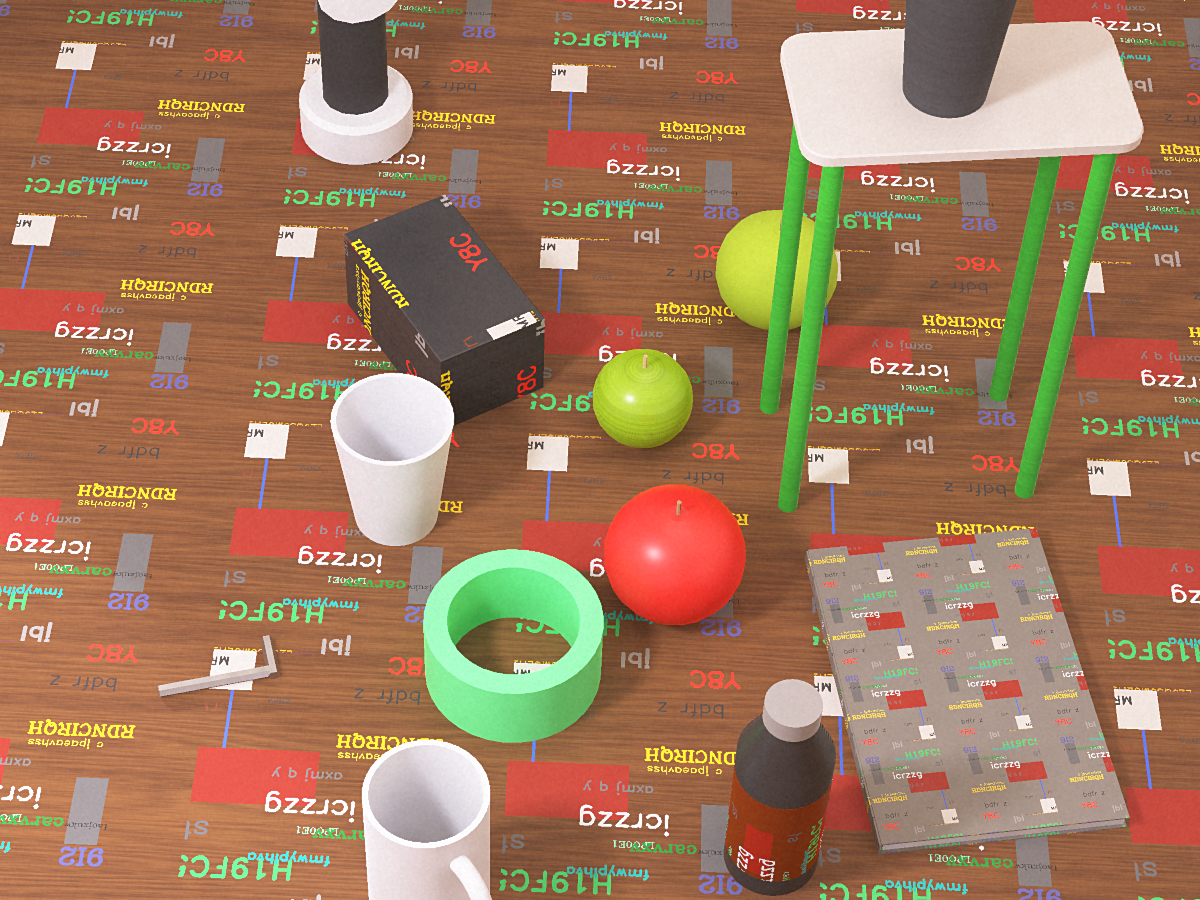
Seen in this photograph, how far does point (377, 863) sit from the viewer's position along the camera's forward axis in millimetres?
1350

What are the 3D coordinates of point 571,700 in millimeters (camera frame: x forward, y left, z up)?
(1483, 16, -142)

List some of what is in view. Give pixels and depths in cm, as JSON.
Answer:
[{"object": "cup", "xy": [393, 434], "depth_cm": 158.4}, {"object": "box", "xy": [445, 307], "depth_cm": 162.2}]

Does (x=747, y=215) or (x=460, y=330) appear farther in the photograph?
(x=747, y=215)

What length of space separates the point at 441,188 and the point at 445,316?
0.635 ft

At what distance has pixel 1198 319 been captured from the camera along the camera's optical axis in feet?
5.667

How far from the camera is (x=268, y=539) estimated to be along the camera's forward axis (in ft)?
5.193

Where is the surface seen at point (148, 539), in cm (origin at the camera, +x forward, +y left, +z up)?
(158.0, 27.2, -5.4)

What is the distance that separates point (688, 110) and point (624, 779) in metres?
0.562

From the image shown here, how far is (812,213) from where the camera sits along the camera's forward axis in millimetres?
1781

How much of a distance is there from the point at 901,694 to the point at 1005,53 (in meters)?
0.369

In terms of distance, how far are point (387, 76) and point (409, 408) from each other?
1.022 ft

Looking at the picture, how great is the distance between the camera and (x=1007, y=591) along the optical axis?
156.2 centimetres

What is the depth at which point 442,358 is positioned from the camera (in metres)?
1.594

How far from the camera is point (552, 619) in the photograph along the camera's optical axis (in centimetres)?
154.0

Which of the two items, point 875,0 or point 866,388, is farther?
point 875,0

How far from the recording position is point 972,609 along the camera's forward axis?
1.552 m

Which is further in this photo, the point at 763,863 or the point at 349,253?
the point at 349,253
